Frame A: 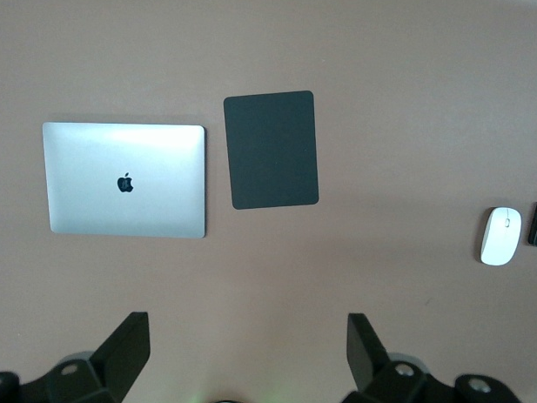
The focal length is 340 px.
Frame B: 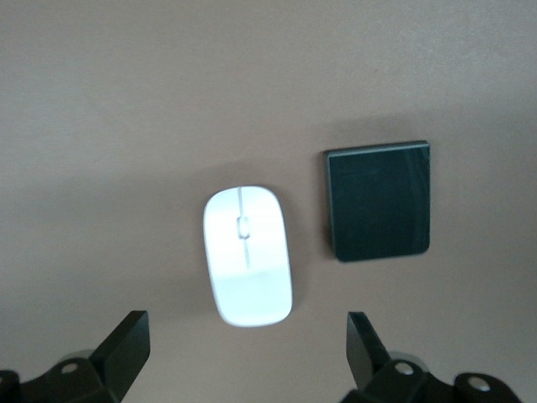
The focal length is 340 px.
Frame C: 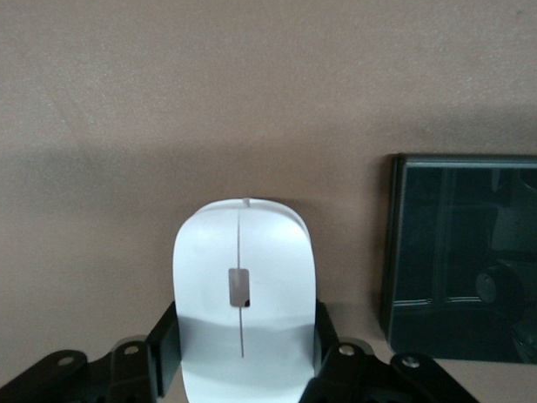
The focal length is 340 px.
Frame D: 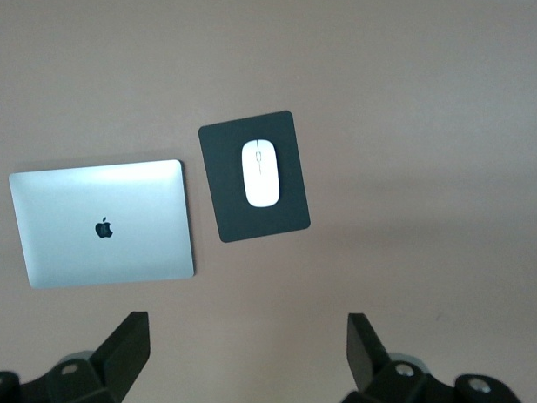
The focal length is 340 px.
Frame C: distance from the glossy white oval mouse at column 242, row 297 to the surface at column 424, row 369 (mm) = 70
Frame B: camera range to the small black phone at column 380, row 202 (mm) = 241
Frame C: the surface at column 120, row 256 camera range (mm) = 154
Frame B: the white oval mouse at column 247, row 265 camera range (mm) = 241
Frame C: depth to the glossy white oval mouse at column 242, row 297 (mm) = 139
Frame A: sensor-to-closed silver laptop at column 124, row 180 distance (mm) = 635
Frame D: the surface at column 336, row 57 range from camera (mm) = 563
